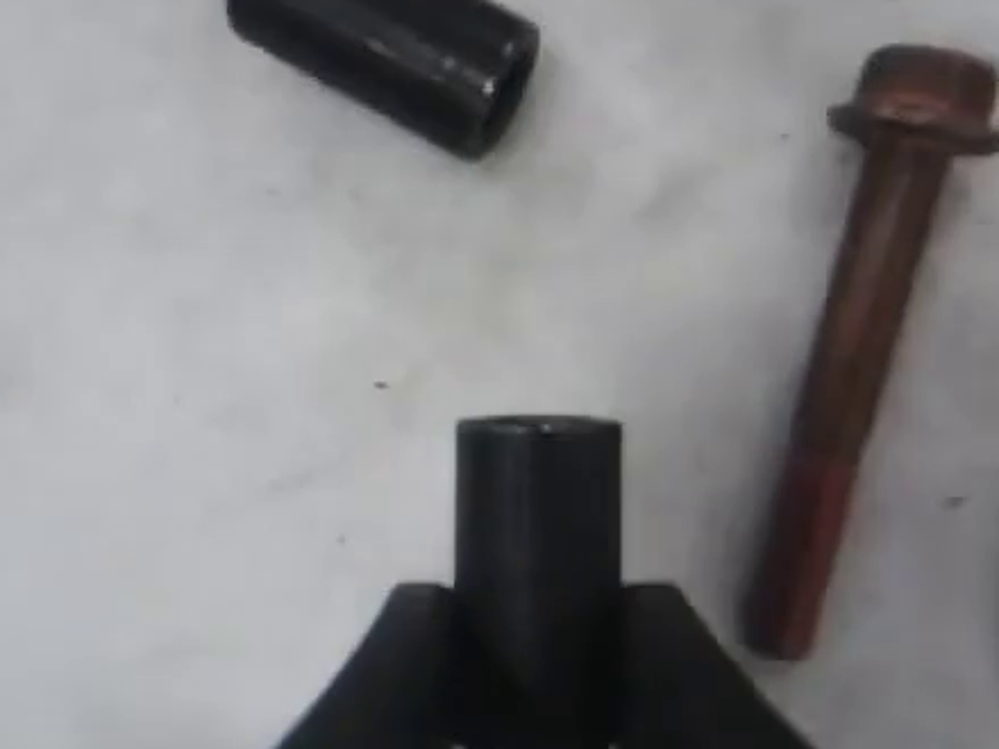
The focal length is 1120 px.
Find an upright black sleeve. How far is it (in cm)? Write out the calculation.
Position in the image: (536, 543)
Edges: (455, 590), (620, 590)
Apparent size = 620 - 455 = 165 px
Actual size ≈ 1.7 cm
Distance = focal length * actual size / apparent size = 1120 * 1.7 / 165 = 11.5 cm
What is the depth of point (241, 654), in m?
0.15
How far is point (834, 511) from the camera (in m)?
0.14
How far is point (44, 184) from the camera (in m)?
0.15
